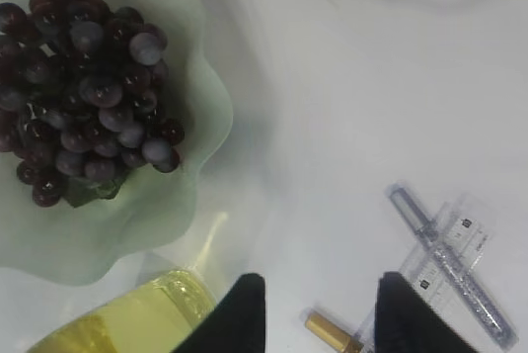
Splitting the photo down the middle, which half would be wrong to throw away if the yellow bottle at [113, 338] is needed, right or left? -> left
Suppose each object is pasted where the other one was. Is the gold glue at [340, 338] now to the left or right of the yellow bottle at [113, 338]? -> left
